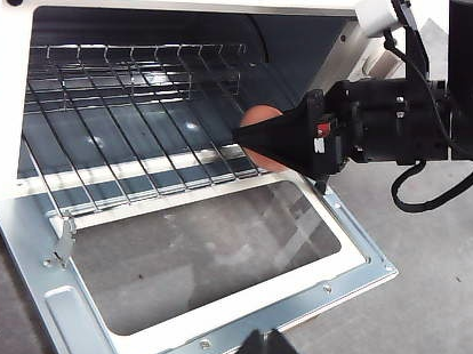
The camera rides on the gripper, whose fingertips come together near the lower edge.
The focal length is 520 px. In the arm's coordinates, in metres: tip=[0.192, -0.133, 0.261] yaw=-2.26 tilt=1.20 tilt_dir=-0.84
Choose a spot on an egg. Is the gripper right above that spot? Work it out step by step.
Egg: pixel (258, 118)
Going straight down, the gripper lands: below the image
Gap right in the image ≈ 0.042 m
Gap up in the image ≈ 0.314 m
Image right, in the arm's axes = (cos(yaw), sin(yaw)) = (cos(-2.26), sin(-2.26)) = (-0.636, -0.772)
Image up, in the arm's axes = (-sin(yaw), cos(yaw)) = (0.772, -0.636)
Move = gap right * image right + gap up * image up = 0.042 * (-0.636, -0.772) + 0.314 * (0.772, -0.636) = (0.216, -0.232) m
New position = tip + move = (0.192, -0.133) + (0.216, -0.232) = (0.408, -0.365) m
Distance to move = sqrt(0.216^2 + (-0.232)^2) = 0.317 m
Lined up (within 0.02 m)? 0.317 >= 0.02, so no
